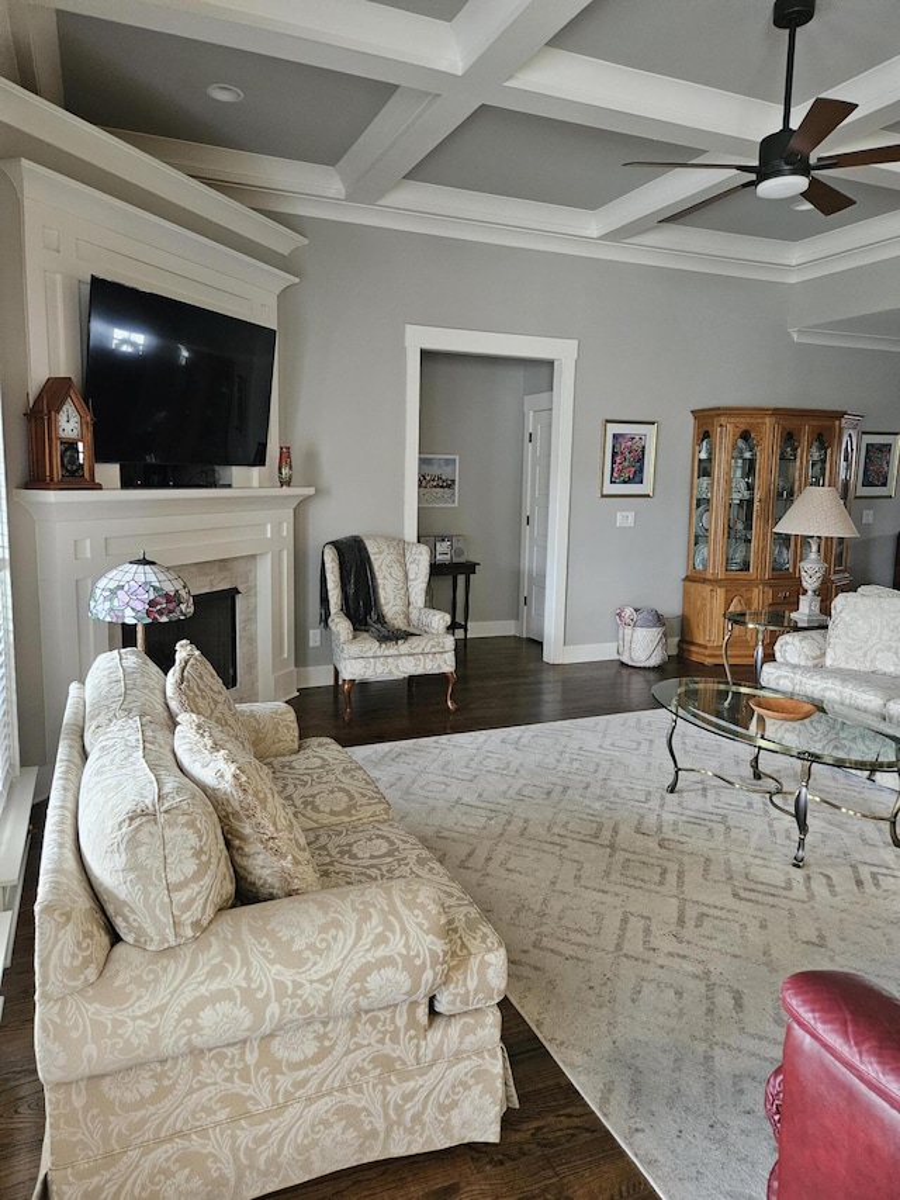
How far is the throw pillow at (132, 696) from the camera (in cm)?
230.1
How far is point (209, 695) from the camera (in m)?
2.465
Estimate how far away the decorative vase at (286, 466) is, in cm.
512.1
